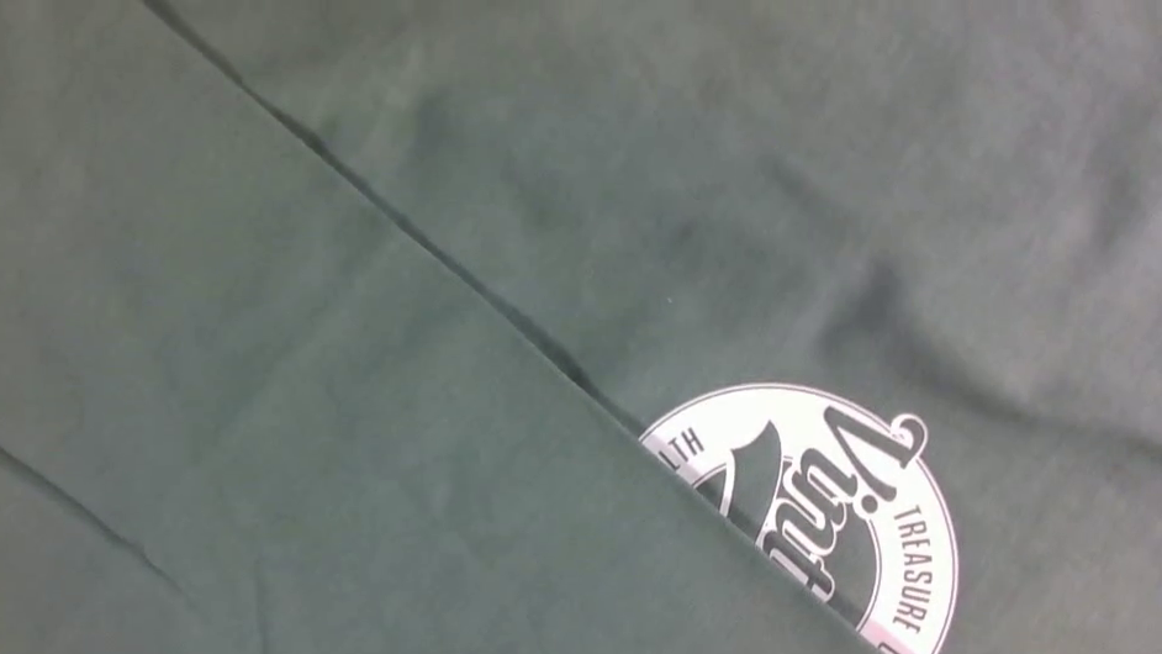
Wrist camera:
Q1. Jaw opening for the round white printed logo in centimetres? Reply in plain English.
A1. Best guess: 4.4 cm.

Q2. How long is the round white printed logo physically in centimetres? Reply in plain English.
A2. close to 6.8 cm

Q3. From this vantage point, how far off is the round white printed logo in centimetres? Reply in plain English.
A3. Somewhere near 25.5 cm.

